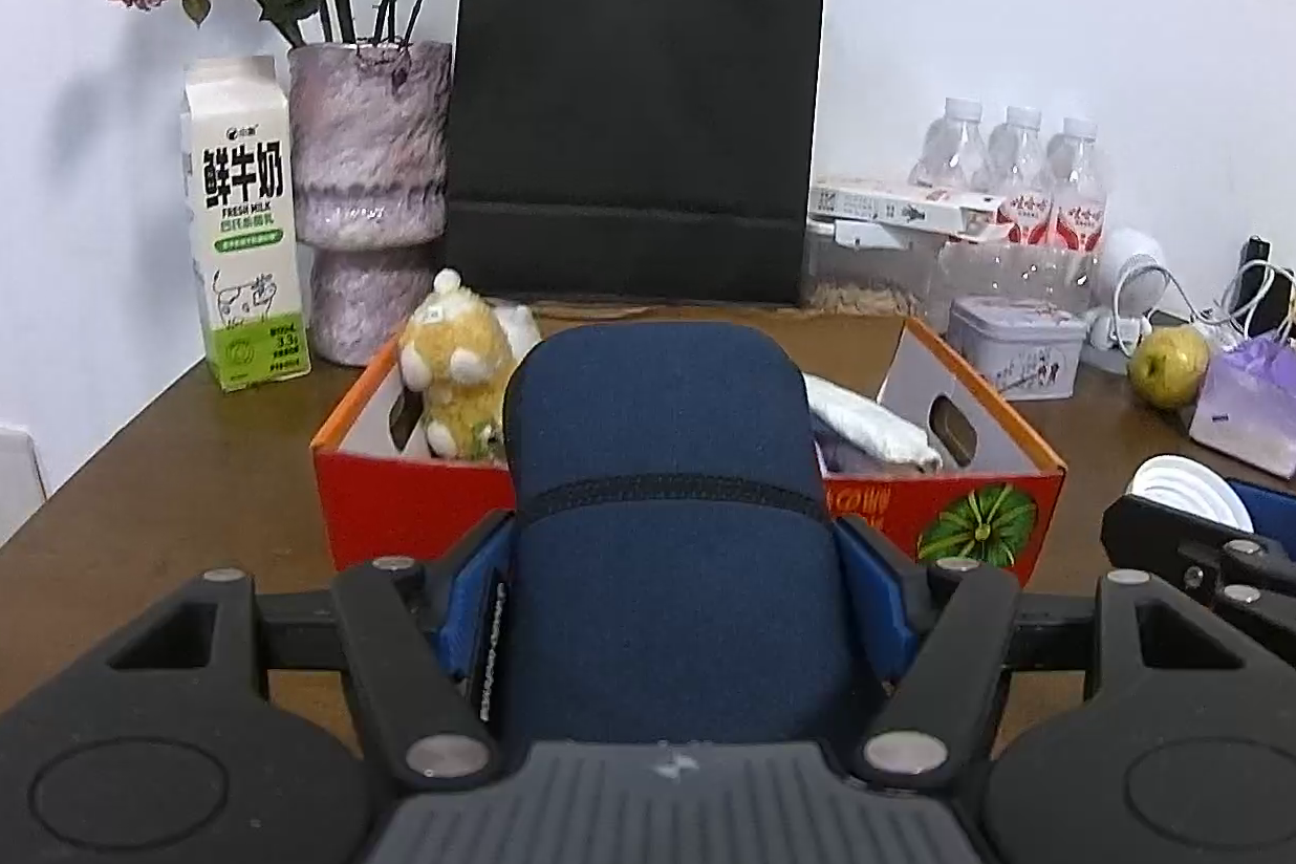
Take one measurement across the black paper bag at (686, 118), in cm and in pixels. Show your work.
True size ≈ 24.9 cm
Edges: (451, 104), (814, 127)
Size in pixels = sqrt((814 - 451)^2 + (127 - 104)^2) = 364 px
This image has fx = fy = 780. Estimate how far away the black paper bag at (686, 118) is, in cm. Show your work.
Depth = focal length * true size / size in pixels = 780 * 24.9 / 364 = 53.4 cm
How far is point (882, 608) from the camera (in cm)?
10.9
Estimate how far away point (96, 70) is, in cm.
55.6
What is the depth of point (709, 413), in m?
0.149
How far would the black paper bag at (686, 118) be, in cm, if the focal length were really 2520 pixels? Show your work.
Depth = focal length * true size / size in pixels = 2520 * 24.9 / 364 = 172.4 cm
